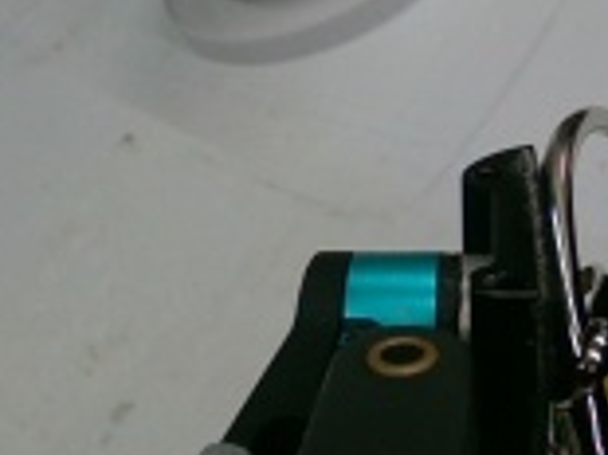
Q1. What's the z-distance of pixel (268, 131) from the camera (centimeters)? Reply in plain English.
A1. Pixel (268, 131) lies at roughly 37.3cm from the camera.

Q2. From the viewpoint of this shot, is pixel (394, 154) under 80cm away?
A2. Yes

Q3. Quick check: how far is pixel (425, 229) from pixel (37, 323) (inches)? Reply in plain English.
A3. The distance from pixel (425, 229) to pixel (37, 323) is 6.4in.

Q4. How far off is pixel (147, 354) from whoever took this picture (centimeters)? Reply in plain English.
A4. The z-distance from the camera to pixel (147, 354) is 32.8cm.

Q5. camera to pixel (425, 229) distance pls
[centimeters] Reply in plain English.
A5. The depth of pixel (425, 229) is 30.0cm.

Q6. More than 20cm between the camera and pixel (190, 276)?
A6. Yes

